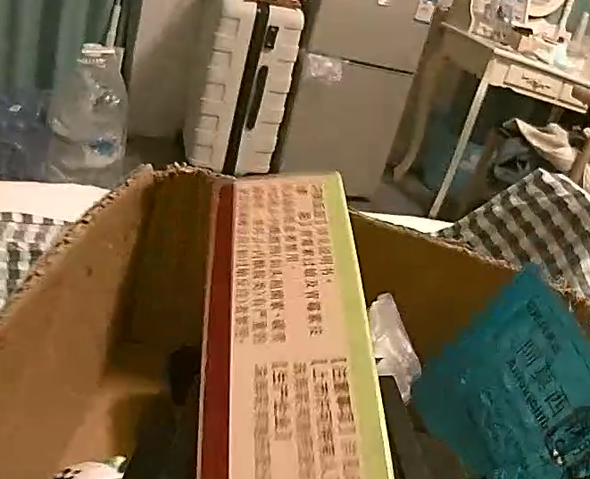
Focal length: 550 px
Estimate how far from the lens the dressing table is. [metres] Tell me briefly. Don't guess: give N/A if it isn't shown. The z-distance from the camera to the dressing table is 1.7 m.
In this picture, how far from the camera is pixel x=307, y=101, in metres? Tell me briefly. The range from the camera to pixel x=307, y=101 is 1.7 m.
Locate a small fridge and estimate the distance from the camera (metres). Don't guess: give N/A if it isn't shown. x=360, y=60, 1.7 m
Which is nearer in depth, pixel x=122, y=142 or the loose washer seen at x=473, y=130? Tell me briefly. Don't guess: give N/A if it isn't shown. N/A
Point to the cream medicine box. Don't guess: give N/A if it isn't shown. x=304, y=444
